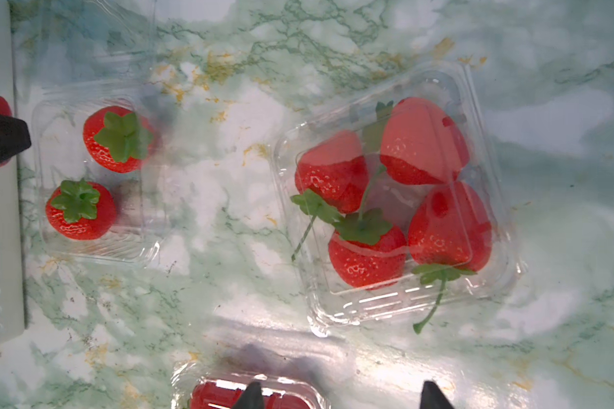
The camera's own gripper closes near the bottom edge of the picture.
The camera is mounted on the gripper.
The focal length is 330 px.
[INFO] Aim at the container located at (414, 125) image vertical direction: Up
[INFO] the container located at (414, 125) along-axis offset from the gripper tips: 87 mm
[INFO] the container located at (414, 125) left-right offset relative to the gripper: Right by 36 mm
